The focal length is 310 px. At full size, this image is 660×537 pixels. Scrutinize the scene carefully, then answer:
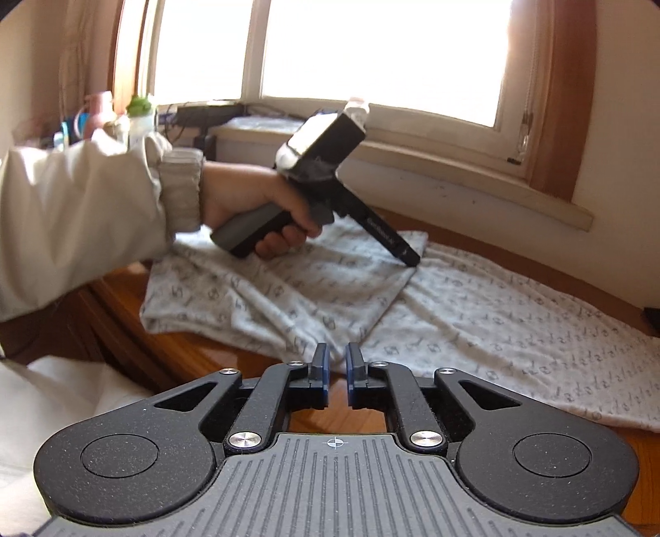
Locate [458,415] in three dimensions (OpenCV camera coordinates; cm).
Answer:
(3.0, 3.3, 6.8)

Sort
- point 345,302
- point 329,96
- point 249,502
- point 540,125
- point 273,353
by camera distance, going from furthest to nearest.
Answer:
1. point 329,96
2. point 540,125
3. point 345,302
4. point 273,353
5. point 249,502

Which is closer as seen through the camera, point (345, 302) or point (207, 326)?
point (207, 326)

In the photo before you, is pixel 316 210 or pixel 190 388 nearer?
pixel 190 388

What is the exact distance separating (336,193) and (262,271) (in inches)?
3.99

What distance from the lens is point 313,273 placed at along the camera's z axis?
30.3 cm

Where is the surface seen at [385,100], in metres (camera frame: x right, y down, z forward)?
(0.106, -0.382, 0.573)

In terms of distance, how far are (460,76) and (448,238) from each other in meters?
0.351

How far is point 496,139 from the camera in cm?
48.0

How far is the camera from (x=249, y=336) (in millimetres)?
212

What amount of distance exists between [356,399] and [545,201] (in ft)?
1.458

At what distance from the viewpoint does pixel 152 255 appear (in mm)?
274

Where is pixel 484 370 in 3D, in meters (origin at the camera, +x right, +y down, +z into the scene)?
(0.116, 0.069, 0.214)

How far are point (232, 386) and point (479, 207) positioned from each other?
1.597ft

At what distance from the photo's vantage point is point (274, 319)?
220 millimetres

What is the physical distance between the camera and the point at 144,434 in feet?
0.170

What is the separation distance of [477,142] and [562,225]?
0.223m

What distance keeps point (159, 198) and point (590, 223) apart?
1.850 ft

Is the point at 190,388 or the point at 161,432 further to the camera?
the point at 190,388

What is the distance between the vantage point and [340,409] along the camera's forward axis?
0.598 ft

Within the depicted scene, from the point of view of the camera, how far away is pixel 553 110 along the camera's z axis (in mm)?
336

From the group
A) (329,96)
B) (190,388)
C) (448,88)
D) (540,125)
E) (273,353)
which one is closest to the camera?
(190,388)

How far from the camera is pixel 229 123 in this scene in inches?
23.09
